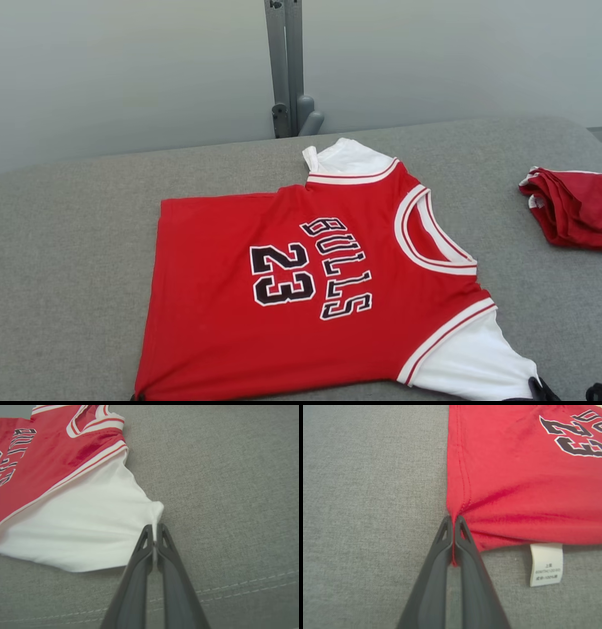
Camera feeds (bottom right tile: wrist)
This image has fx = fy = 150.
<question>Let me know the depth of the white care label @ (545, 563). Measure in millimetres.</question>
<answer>about 114 millimetres</answer>
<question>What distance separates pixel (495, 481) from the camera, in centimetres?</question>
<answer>about 14.3 centimetres</answer>
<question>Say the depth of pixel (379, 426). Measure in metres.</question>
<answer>about 0.191 metres</answer>
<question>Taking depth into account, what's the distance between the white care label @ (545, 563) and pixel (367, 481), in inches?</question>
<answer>about 6.6 inches</answer>
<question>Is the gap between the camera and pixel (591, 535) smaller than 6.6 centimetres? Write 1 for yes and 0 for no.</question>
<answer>0</answer>
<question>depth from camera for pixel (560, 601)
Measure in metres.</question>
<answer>about 0.112 metres</answer>
